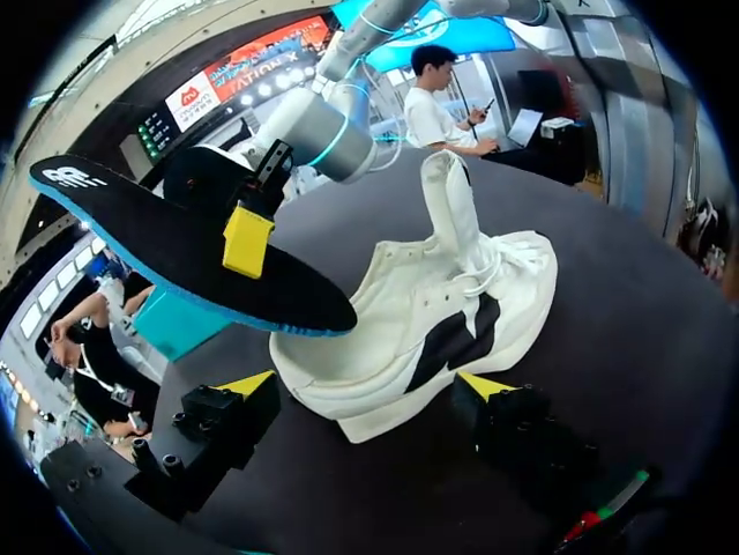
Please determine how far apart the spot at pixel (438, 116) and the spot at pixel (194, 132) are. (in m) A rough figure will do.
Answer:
5.96 m
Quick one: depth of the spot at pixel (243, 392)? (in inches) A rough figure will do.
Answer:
3 in
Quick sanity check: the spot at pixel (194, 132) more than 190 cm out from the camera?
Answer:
yes
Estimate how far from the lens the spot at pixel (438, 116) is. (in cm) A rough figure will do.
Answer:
96 cm
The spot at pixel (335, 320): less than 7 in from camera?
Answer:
yes
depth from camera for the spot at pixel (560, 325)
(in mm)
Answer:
187 mm
